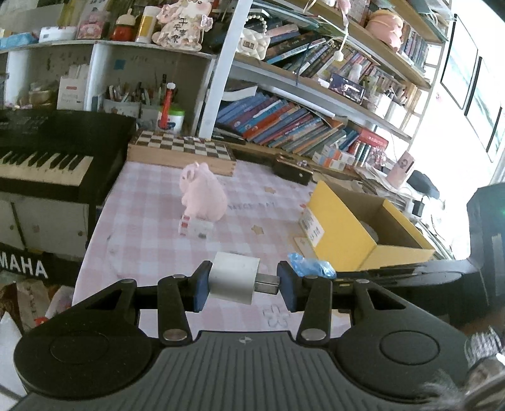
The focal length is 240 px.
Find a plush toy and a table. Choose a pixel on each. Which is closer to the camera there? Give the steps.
Plush toy: pixel (204, 194), depth ≈ 39.5 cm
Table: pixel (151, 246), depth ≈ 34.2 cm
Compare the depths: 34.2 < 39.5
Closer: table
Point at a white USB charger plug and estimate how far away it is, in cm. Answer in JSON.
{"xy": [234, 281], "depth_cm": 12.5}
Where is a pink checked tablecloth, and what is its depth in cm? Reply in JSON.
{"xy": [151, 227], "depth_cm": 37.8}
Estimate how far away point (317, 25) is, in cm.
56.1
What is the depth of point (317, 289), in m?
0.087
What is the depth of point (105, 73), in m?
0.656
